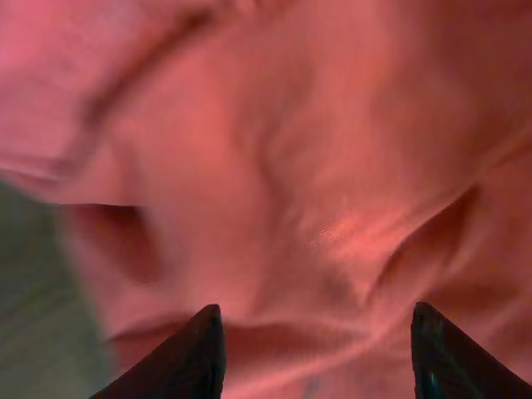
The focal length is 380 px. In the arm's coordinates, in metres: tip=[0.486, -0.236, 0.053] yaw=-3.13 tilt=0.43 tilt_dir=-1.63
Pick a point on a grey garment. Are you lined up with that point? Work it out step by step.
Grey garment: at (25, 352)
Spot straight below the gripper: (313, 270)
Error right in the picture ≈ -0.114 m
Error up in the picture ≈ -0.034 m
Picture right, in the arm's axes = (cos(yaw), sin(yaw)) = (cos(-3.13), sin(-3.13)) = (-1.000, -0.012)
Picture up, in the arm's axes = (-sin(yaw), cos(yaw)) = (0.012, -1.000)
Move = error right × picture right + error up × picture up = -0.114 × (-1.000, -0.012) + (-0.034) × (0.012, -1.000) = (0.114, 0.035) m
Goal = tip + move = (0.486, -0.236) + (0.114, 0.035) = (0.600, -0.201) m
Distance to move = √(0.114² + 0.035²) = 0.119 m
Lined up (within 0.02 m)? 0.119 ≥ 0.02, so no
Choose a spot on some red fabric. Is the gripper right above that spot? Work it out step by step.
Red fabric: at (396, 142)
Spot straight below the gripper: (313, 270)
Error right in the picture ≈ 0.033 m
Error up in the picture ≈ 0.052 m
Picture right, in the arm's axes = (cos(yaw), sin(yaw)) = (cos(-3.13), sin(-3.13)) = (-1.000, -0.012)
Picture up, in the arm's axes = (-sin(yaw), cos(yaw)) = (0.012, -1.000)
Move = error right × picture right + error up × picture up = 0.033 × (-1.000, -0.012) + 0.052 × (0.012, -1.000) = (-0.032, -0.052) m
Goal = tip + move = (0.486, -0.236) + (-0.032, -0.052) = (0.454, -0.288) m
Distance to move = √((-0.032)² + (-0.052)²) = 0.061 m
Lined up (within 0.02 m)? 0.061 ≥ 0.02, so no
